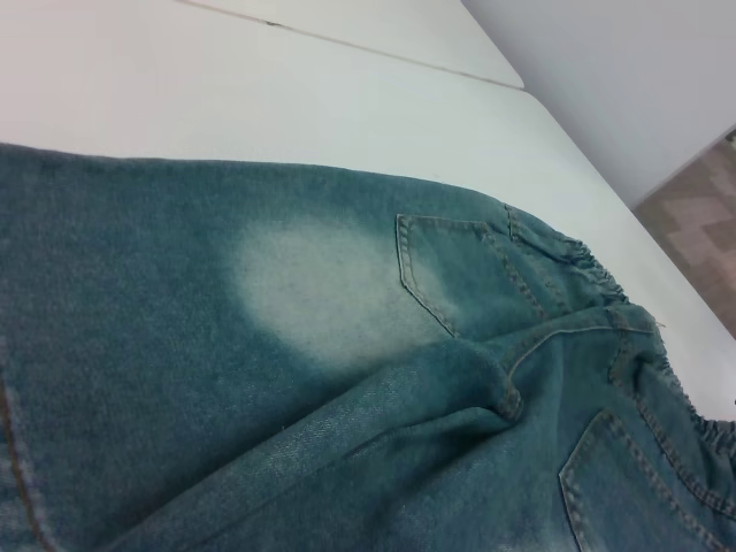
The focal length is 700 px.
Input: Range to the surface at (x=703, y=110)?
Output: 83.4 cm
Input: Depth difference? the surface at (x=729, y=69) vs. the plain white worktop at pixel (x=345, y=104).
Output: 29.0 cm
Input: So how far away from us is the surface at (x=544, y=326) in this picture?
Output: 42.5 cm
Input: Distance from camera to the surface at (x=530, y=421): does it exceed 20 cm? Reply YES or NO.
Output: YES
